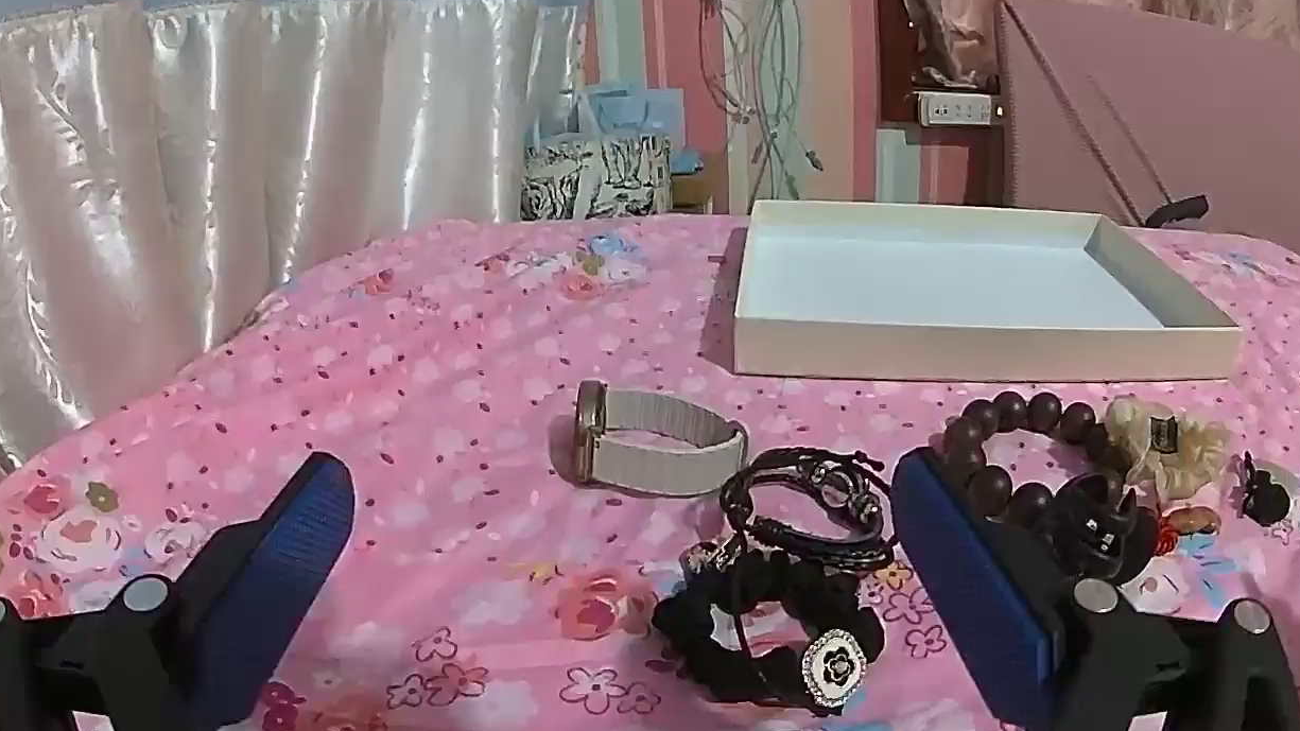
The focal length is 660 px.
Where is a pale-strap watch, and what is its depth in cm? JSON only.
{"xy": [669, 471], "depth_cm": 25.1}
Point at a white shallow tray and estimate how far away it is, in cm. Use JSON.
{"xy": [845, 290], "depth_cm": 44.1}
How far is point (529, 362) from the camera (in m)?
0.367
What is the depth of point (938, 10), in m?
1.023
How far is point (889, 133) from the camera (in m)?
1.156
